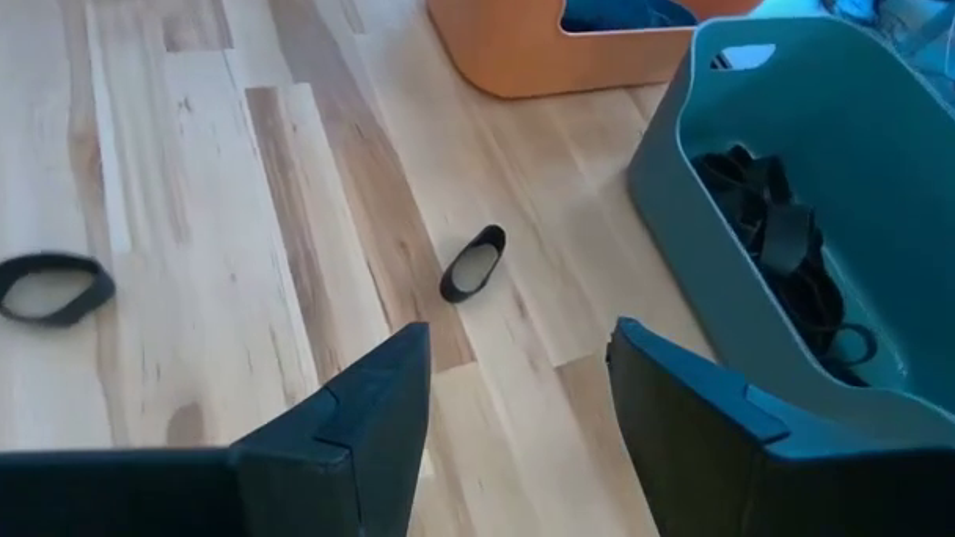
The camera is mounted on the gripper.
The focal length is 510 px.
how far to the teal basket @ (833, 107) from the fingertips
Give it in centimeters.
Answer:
40.7 centimeters
